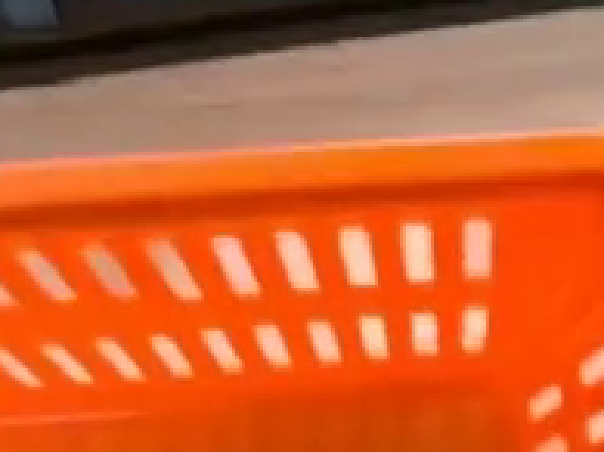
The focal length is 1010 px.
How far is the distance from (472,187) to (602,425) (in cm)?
3.3

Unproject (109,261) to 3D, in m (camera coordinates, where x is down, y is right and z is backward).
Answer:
(0.004, -0.020, -0.119)

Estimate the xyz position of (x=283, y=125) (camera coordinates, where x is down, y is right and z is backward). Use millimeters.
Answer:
(-16, -2, -172)

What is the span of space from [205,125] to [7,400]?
53 mm

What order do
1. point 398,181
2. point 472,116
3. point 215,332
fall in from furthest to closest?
point 472,116
point 215,332
point 398,181

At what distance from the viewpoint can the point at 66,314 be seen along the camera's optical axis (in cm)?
13.0

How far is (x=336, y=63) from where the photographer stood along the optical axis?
17.5cm

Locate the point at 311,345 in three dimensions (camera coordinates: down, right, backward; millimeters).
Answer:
(16, 2, -138)

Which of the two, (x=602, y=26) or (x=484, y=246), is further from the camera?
(x=602, y=26)

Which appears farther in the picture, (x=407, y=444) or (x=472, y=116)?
(x=472, y=116)

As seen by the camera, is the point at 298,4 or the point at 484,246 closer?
the point at 484,246

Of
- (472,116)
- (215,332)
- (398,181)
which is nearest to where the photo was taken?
(398,181)

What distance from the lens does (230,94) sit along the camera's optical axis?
175mm

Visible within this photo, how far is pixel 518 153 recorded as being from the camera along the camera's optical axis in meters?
0.103

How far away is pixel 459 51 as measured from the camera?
17.3cm

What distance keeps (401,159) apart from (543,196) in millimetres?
16

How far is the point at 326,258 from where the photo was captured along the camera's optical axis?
116mm

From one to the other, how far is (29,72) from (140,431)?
0.064 m

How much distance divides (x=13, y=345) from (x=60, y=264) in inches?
0.91

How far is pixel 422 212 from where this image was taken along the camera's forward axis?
0.108m

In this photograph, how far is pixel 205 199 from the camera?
107mm

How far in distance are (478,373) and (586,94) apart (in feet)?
0.177

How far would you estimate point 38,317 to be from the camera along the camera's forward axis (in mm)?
130
